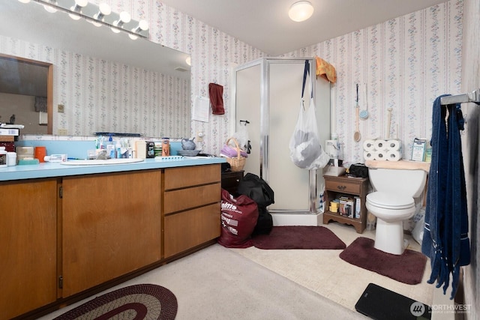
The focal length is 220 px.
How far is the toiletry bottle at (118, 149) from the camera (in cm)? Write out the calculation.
Opposite edges: (118, 140), (119, 158)
True size: about 15.6 cm
Size in the image = sqrt((119 - 118)^2 + (158 - 140)^2) = 18 px
Distance = focal length * true size / size in the image = 220 * 15.6 / 18 = 190.7 cm
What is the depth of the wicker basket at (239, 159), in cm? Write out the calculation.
Opposite edges: (227, 139), (243, 170)
True size: about 39.1 cm
Size in the image = sqrt((243 - 227)^2 + (170 - 139)^2) = 35 px
Distance = focal length * true size / size in the image = 220 * 39.1 / 35 = 245.8 cm
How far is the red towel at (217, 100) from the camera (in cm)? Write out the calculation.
Opposite edges: (215, 83), (217, 115)
True size: about 40.2 cm
Size in the image = sqrt((217 - 215)^2 + (115 - 83)^2) = 32 px
Distance = focal length * true size / size in the image = 220 * 40.2 / 32 = 276.4 cm
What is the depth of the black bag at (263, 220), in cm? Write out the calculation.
Opposite edges: (263, 207), (255, 236)
True size: about 32.0 cm
Size in the image = sqrt((263 - 255)^2 + (236 - 207)^2) = 30 px
Distance = focal length * true size / size in the image = 220 * 32.0 / 30 = 234.7 cm
